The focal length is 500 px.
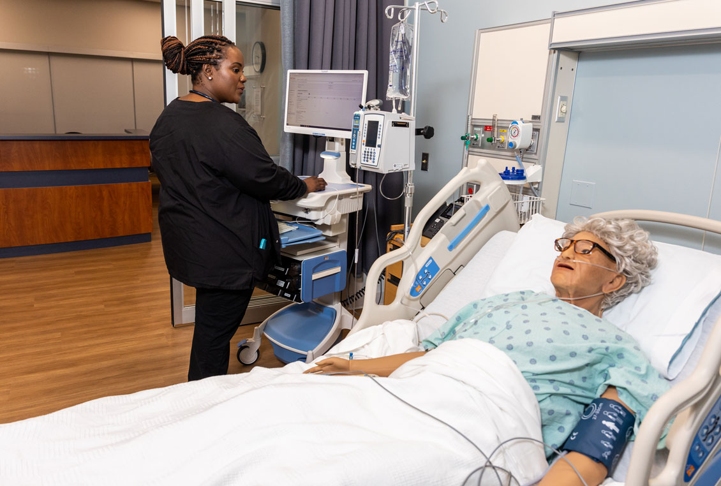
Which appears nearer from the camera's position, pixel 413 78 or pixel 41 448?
pixel 41 448

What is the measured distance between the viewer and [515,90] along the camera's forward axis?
2.38m

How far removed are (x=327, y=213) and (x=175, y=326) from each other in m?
1.26

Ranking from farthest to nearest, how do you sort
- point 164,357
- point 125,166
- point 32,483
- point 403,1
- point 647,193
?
point 125,166 > point 403,1 > point 164,357 > point 647,193 > point 32,483

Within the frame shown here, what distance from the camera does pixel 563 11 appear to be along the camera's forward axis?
2.15m

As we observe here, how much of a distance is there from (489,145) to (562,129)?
1.16ft

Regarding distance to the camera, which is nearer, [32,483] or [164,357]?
[32,483]

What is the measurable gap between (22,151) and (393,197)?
279 centimetres

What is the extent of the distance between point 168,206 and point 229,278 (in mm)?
339

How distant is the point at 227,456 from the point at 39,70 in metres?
7.07

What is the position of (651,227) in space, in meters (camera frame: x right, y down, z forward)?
(1.15, -0.06, 2.00)

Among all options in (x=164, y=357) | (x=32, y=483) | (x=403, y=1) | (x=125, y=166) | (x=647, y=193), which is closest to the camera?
(x=32, y=483)

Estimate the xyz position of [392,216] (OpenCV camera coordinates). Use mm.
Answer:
(200, -168, 3203)

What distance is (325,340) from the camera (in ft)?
8.03

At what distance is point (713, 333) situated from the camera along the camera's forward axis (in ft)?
3.22

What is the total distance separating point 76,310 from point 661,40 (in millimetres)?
3257

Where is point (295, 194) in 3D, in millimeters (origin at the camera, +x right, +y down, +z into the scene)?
(-266, -198, 2049)

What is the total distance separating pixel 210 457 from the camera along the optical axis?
0.89m

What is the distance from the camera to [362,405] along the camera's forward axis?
1060 mm

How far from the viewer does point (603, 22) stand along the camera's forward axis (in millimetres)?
1883

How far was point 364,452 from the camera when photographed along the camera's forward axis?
3.04 feet

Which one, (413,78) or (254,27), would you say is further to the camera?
(254,27)

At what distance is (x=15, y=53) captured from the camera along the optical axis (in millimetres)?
6145
